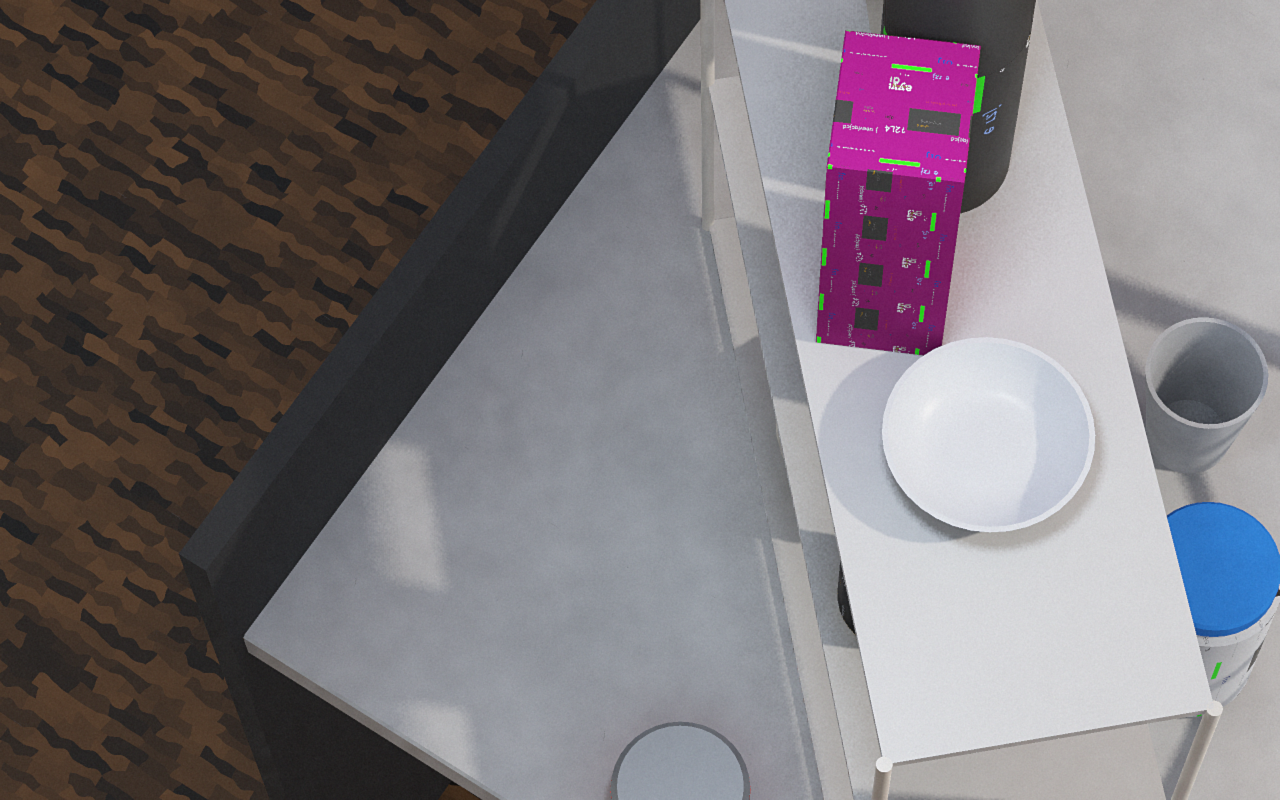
In camera coordinates, the bowl seen at (988,434) has a depth of 1.87 meters.
The distance from the camera to the cup seen at (1201,391) comes out to 2.28 meters.
Relative to the camera, pixel (20,146) sits at a depth of 3.17 meters.
